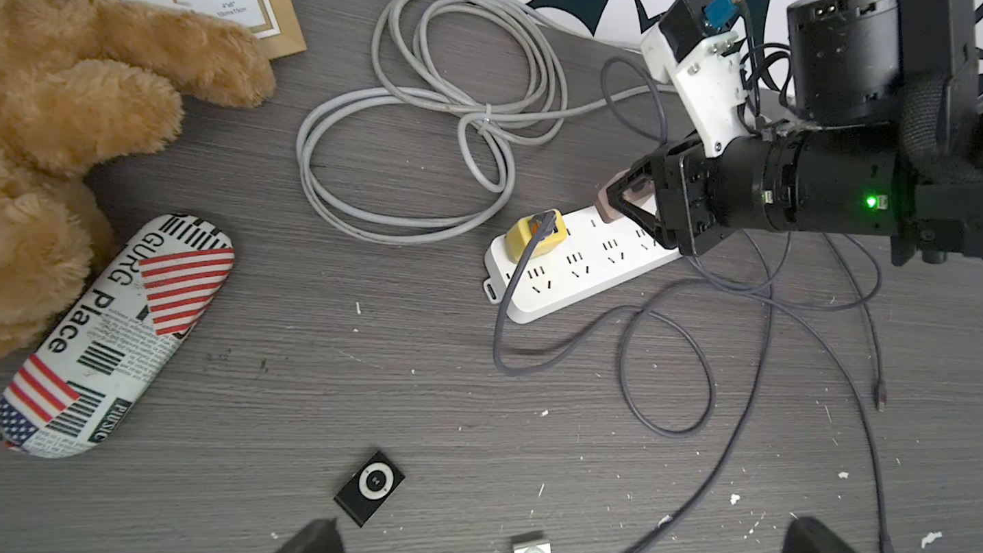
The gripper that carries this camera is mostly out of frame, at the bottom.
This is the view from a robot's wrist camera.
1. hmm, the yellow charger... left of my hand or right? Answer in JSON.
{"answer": "left"}
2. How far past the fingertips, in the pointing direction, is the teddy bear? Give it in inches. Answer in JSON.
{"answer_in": 9}
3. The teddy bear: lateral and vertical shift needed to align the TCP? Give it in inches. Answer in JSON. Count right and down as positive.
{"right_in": -12, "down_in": -3}
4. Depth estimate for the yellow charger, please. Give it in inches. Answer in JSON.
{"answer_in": 15}
